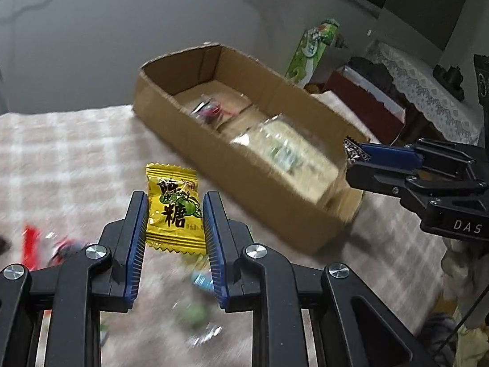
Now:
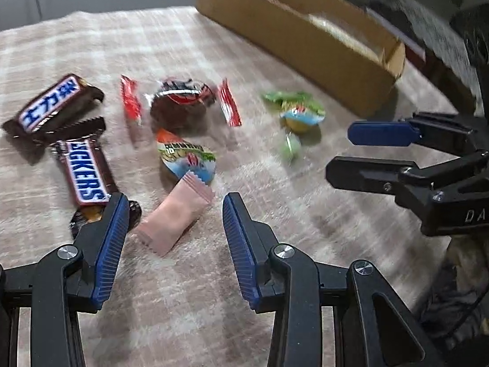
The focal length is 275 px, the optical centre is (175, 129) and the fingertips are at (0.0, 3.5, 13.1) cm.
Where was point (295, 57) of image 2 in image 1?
[232, 186]
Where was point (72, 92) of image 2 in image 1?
out of view
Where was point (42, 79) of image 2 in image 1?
out of view
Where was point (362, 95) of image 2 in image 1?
[304, 234]
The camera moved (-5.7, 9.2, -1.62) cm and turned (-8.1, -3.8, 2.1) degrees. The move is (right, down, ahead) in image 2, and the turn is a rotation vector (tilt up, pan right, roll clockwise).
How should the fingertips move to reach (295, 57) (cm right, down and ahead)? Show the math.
In image 1: (232, 186)
Lens distortion: too large to triangulate
Depth ~ 26.7 cm
Right of the camera ~ 12.8 cm
Down from the camera ~ -7.6 cm
Offset = (right, down, depth) - fingertips = (12.8, -7.6, 26.7) - (0.0, 3.5, 13.1) = (12.8, -11.1, 13.6) cm
If I closed now, would that point be between the fingertips? no
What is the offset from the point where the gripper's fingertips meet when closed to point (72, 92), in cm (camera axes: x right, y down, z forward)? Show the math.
In image 1: out of view, so can't triangulate
Depth ~ 18.9 cm
Right of the camera ~ -7.5 cm
Down from the camera ~ -2.7 cm
Offset = (right, down, depth) - fingertips = (-7.5, -2.7, 18.9) - (0.0, 3.5, 13.1) = (-7.5, -6.2, 5.8) cm
If I closed now, would that point be between the fingertips? no
